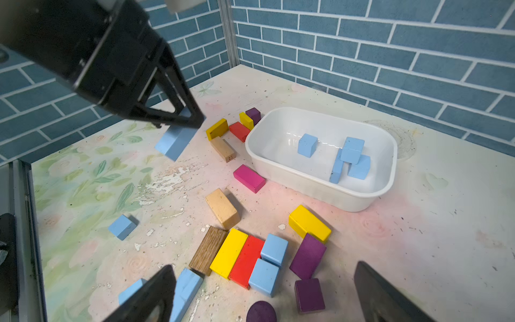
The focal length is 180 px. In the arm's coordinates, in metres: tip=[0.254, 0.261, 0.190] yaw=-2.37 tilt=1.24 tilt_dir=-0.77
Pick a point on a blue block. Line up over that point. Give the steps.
Blue block: pixel (276, 245)
Going straight down, the gripper lands at: (270, 311)
Offset right in the picture ≈ 0.010 m
Offset up in the picture ≈ 0.072 m
Picture right, in the arm's axes = (cos(yaw), sin(yaw)) = (cos(-2.37), sin(-2.37)) = (-0.717, -0.697)
Picture up, in the arm's axes = (-sin(yaw), cos(yaw)) = (0.697, -0.717)
Move = offset right × picture right + offset up × picture up = 0.010 × (-0.717, -0.697) + 0.072 × (0.697, -0.717) = (0.043, -0.059) m
New position = tip + move = (0.254, 0.261) + (0.043, -0.059) = (0.297, 0.202) m
Distance to move = √(0.043² + (-0.059)²) = 0.073 m
Lined up to begin with (within 0.02 m)? 0.073 ≥ 0.02, so no
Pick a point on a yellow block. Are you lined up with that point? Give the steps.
Yellow block: pixel (222, 264)
Going straight down, the gripper lands at: (270, 311)
Offset right in the picture ≈ -0.066 m
Offset up in the picture ≈ 0.056 m
Picture right, in the arm's axes = (cos(yaw), sin(yaw)) = (cos(-2.37), sin(-2.37)) = (-0.717, -0.697)
Picture up, in the arm's axes = (-sin(yaw), cos(yaw)) = (0.697, -0.717)
Move = offset right × picture right + offset up × picture up = -0.066 × (-0.717, -0.697) + 0.056 × (0.697, -0.717) = (0.086, 0.006) m
New position = tip + move = (0.254, 0.261) + (0.086, 0.006) = (0.340, 0.267) m
Distance to move = √(0.086² + 0.006²) = 0.086 m
Lined up (within 0.02 m)? 0.086 ≥ 0.02, so no
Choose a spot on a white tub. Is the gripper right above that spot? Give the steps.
White tub: pixel (303, 173)
Going straight down, the gripper lands at: (270, 311)
Offset right in the picture ≈ 0.056 m
Offset up in the picture ≈ 0.160 m
Picture right, in the arm's axes = (cos(yaw), sin(yaw)) = (cos(-2.37), sin(-2.37)) = (-0.717, -0.697)
Picture up, in the arm's axes = (-sin(yaw), cos(yaw)) = (0.697, -0.717)
Move = offset right × picture right + offset up × picture up = 0.056 × (-0.717, -0.697) + 0.160 × (0.697, -0.717) = (0.071, -0.154) m
New position = tip + move = (0.254, 0.261) + (0.071, -0.154) = (0.325, 0.107) m
Distance to move = √(0.071² + (-0.154)²) = 0.170 m
Lined up (within 0.02 m)? 0.170 ≥ 0.02, so no
